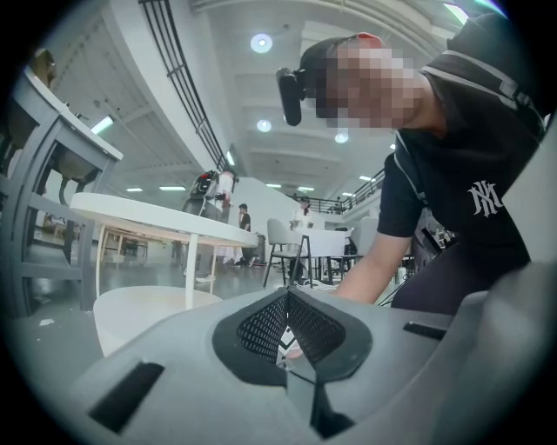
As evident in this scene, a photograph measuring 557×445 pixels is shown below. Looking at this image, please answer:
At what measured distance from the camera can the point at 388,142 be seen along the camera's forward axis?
4.909m

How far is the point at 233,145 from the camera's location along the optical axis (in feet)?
18.879

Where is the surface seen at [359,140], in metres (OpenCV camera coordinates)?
(3.894, -4.134, 5.479)

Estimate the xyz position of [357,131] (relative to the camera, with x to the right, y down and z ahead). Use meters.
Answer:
(3.613, -4.344, 5.085)

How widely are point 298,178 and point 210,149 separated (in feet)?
21.694

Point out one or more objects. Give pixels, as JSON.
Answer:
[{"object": "black shirt", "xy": [452, 164]}]

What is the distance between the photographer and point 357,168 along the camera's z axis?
23.656ft

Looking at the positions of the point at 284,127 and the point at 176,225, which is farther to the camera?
the point at 284,127

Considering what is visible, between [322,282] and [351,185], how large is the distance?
8983 mm

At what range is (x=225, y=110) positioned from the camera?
3967 mm

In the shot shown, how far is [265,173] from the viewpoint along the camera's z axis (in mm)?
8978

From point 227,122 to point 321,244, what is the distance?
5.856 metres

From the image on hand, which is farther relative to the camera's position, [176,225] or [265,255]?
[265,255]

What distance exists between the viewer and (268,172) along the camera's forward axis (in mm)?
8912

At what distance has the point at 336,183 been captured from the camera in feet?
29.345

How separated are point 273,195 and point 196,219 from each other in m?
5.603

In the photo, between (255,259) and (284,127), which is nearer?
(255,259)

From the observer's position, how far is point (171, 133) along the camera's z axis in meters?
1.870
